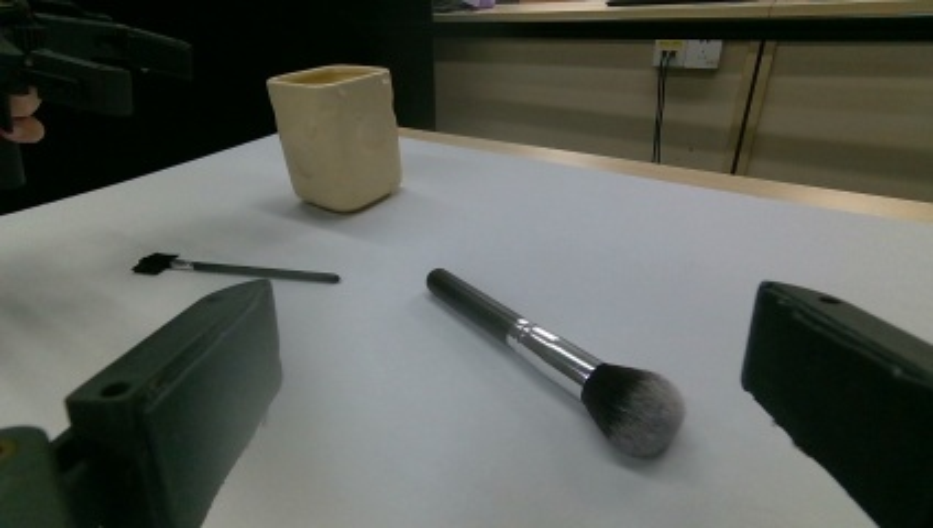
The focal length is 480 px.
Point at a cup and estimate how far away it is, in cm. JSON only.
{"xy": [331, 100], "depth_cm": 36.3}
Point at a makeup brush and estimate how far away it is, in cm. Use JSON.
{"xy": [632, 401], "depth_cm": 18.6}
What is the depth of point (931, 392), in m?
0.058
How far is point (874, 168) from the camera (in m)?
1.203
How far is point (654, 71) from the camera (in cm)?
134.5
